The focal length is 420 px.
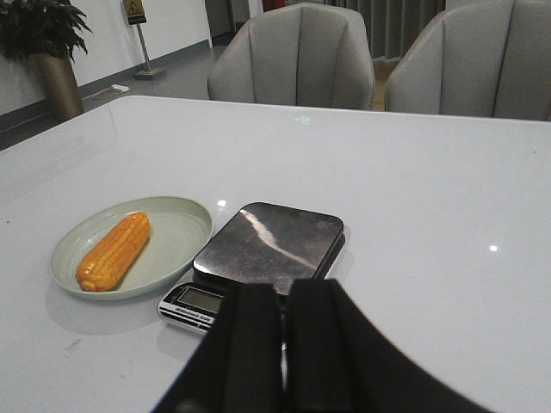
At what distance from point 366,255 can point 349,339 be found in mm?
429

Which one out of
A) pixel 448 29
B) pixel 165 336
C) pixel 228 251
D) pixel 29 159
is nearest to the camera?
pixel 165 336

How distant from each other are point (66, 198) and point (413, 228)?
537 millimetres

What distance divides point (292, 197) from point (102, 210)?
0.267 metres

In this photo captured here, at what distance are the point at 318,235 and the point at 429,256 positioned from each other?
13.0cm

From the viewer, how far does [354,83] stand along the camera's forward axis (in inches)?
42.03

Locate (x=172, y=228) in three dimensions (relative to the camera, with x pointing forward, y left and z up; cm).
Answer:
(57.2, 13.5, -4.3)

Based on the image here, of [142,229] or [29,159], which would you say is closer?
[142,229]

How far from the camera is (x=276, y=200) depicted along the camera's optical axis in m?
0.621

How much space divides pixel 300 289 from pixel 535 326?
0.383m

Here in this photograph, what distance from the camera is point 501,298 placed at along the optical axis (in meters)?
0.423

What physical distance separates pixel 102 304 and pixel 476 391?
376mm

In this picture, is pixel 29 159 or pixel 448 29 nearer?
pixel 29 159

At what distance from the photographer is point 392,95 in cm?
103.6

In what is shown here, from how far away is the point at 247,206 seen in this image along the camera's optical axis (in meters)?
0.544

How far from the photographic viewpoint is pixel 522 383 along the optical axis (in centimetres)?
34.6

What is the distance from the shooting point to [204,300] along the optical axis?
42.7cm

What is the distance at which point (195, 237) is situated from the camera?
1.795ft

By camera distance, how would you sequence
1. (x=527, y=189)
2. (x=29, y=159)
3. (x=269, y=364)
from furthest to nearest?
(x=29, y=159) > (x=527, y=189) > (x=269, y=364)

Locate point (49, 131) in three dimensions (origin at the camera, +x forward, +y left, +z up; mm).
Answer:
(977, 511, 149)

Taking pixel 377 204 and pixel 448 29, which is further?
pixel 448 29

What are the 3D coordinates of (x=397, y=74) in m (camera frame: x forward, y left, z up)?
(1.026, -0.299, 0.294)

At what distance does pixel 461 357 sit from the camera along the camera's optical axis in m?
0.372
